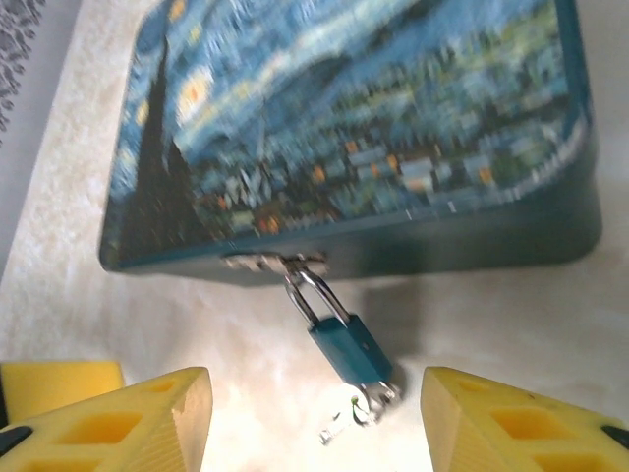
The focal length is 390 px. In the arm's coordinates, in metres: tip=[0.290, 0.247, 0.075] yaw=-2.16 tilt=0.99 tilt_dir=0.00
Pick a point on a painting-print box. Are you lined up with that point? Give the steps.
Painting-print box: pixel (391, 137)
Going straight down, the gripper lands at: (428, 380)
Gap right in the picture: about 0.032 m, after correcting for the viewing angle (in raw pixels, the point is left of the landing spot)
Gap up in the picture: about 0.050 m
Picture right, in the arm's axes = (cos(yaw), sin(yaw)) = (cos(-2.16), sin(-2.16)) = (-0.556, -0.831)
Picture up, in the arm's axes = (-sin(yaw), cos(yaw)) = (0.831, -0.556)
Move = gap right * picture right + gap up * picture up = 0.032 * (-0.556, -0.831) + 0.050 * (0.831, -0.556) = (0.024, -0.054) m
New position = tip + move = (0.290, 0.247) + (0.024, -0.054) = (0.314, 0.193) m
Distance to move = sqrt(0.024^2 + (-0.054)^2) = 0.059 m
Lined up (within 0.02 m)? 0.059 >= 0.02, so no
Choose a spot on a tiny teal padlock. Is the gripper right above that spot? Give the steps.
Tiny teal padlock: pixel (341, 336)
Going straight down, the gripper lands at: (428, 380)
Gap right in the picture: about -0.017 m
Gap up in the picture: about 0.015 m
Picture right, in the arm's axes = (cos(yaw), sin(yaw)) = (cos(-2.16), sin(-2.16)) = (-0.556, -0.831)
Picture up, in the arm's axes = (-sin(yaw), cos(yaw)) = (0.831, -0.556)
Move = gap right * picture right + gap up * picture up = -0.017 * (-0.556, -0.831) + 0.015 * (0.831, -0.556) = (0.022, 0.006) m
New position = tip + move = (0.290, 0.247) + (0.022, 0.006) = (0.312, 0.253) m
Distance to move = sqrt(0.022^2 + 0.006^2) = 0.023 m
Lined up (within 0.02 m)? 0.023 >= 0.02, so no
